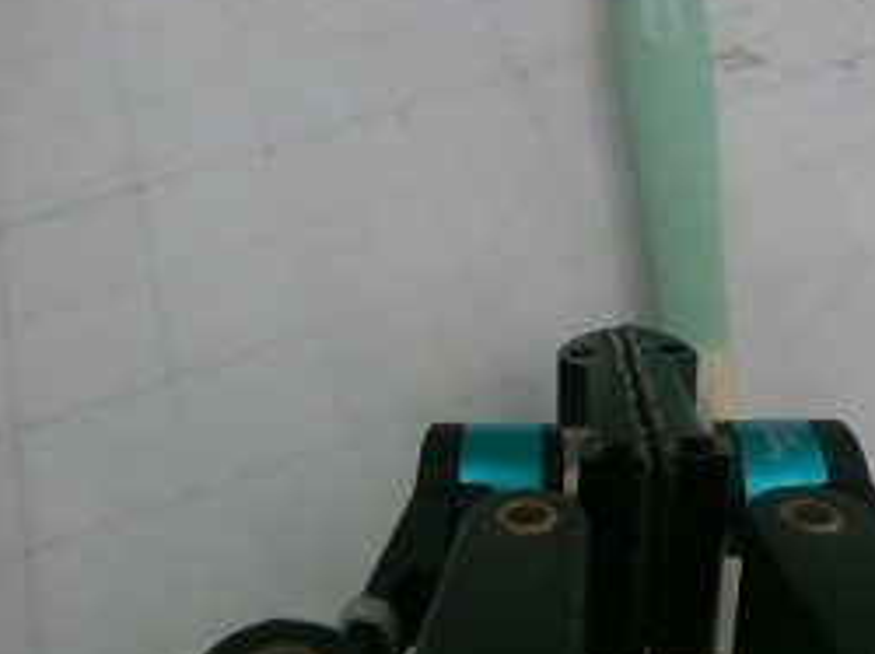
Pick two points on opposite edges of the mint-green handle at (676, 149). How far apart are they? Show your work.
True size ≈ 1.5 cm
Endpoints: (630, 153), (714, 146)
Apparent size = sqrt((714 - 630)^2 + (153 - 146)^2) = 84 px
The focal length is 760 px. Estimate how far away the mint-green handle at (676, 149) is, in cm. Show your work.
Distance from the camera = focal length * true size / apparent size = 760 * 1.5 / 84 = 13.6 cm
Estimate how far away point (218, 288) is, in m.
0.126
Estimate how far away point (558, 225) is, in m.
0.130
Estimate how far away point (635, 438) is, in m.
0.076
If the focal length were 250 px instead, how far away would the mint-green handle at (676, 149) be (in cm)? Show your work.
Distance from the camera = focal length * true size / apparent size = 250 * 1.5 / 84 = 4.5 cm
